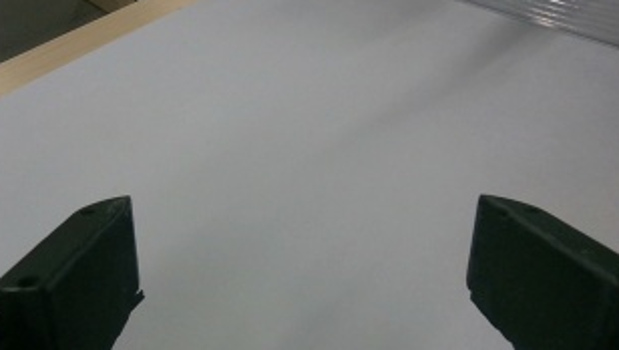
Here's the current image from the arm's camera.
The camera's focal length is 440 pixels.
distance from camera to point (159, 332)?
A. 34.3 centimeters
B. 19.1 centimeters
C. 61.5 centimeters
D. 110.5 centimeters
B
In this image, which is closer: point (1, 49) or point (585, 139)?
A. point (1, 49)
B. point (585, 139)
B
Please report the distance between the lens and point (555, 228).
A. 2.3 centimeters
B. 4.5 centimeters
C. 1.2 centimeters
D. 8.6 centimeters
D
